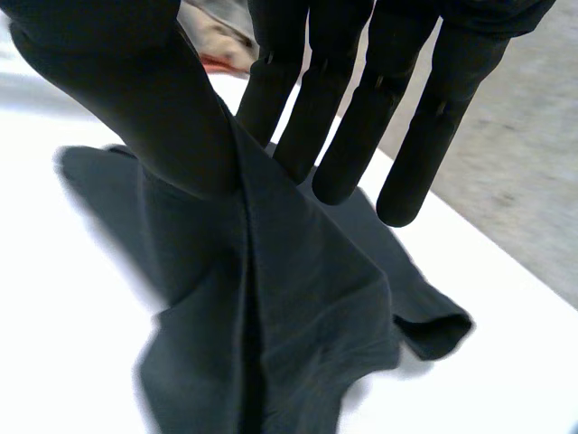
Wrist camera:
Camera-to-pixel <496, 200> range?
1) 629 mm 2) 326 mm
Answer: 1
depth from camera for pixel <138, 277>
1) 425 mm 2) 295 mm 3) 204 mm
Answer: 2
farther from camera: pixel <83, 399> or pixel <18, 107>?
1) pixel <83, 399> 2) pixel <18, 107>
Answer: 2
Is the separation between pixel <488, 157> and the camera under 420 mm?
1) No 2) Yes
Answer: 1
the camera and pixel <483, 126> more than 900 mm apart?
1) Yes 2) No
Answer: 2
